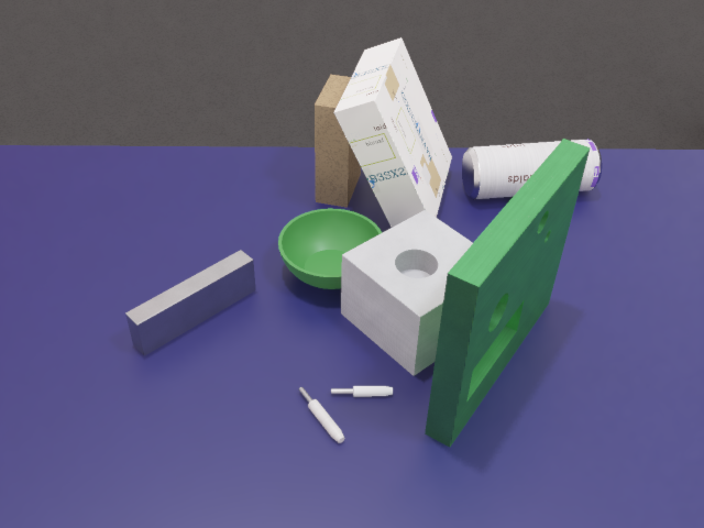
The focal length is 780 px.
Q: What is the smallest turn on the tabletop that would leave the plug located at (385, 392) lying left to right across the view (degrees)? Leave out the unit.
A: 2
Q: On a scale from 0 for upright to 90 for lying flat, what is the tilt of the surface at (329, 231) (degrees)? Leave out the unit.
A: 35
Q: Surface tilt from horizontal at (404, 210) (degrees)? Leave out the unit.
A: 90
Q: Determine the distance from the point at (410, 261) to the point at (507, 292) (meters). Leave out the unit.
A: 0.13
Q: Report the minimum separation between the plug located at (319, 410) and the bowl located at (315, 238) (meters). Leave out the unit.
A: 0.10
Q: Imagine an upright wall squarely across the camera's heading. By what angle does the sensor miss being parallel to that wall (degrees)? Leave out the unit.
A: 42
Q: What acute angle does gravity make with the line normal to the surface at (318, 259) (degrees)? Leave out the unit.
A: 1
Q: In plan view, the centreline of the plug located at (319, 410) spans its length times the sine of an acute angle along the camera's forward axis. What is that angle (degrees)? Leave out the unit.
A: 56
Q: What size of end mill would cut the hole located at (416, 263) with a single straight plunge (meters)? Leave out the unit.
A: 0.04
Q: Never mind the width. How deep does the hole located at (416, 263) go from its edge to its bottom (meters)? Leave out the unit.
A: 0.02
